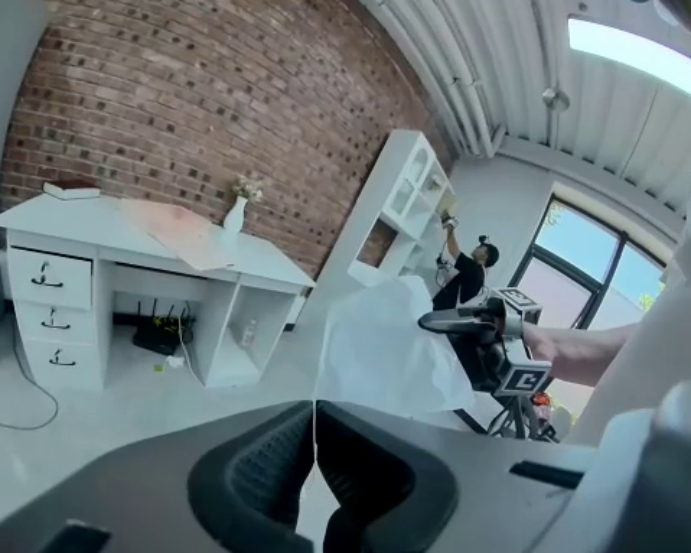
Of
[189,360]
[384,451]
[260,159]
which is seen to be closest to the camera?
[384,451]

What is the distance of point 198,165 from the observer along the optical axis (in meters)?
0.99

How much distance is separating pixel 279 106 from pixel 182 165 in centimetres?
66.3

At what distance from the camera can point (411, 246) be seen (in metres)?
2.15

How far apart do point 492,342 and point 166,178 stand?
1.44 m

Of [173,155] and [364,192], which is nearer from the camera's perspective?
[173,155]

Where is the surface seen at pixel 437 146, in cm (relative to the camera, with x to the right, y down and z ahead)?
(106.3, -147.4, 227.9)

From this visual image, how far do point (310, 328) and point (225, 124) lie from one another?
1570mm

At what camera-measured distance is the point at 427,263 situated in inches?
92.82

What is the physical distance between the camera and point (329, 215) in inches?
69.24

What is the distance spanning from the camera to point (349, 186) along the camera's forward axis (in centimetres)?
176.0

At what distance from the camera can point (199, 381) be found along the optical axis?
98.5 centimetres

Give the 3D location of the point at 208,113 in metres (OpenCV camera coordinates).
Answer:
(-0.689, -0.887, 0.895)

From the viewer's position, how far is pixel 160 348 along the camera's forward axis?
3.209 feet

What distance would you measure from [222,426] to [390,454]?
2.50 inches

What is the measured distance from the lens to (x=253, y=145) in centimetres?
113.9

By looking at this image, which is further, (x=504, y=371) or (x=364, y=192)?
(x=364, y=192)
